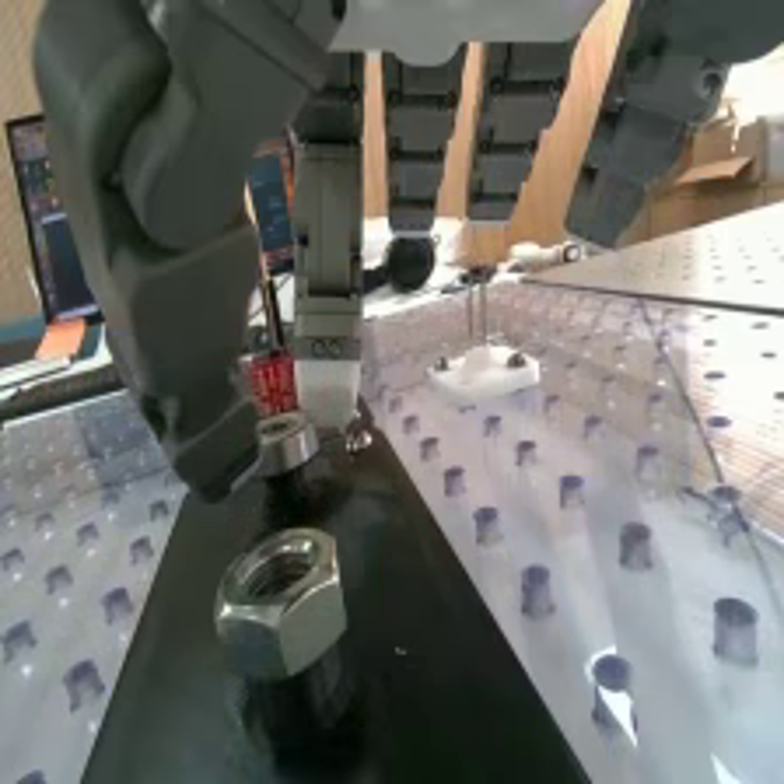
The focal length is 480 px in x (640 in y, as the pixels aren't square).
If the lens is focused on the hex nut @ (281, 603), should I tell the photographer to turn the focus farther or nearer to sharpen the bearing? farther
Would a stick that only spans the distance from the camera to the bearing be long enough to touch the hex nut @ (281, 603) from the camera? yes
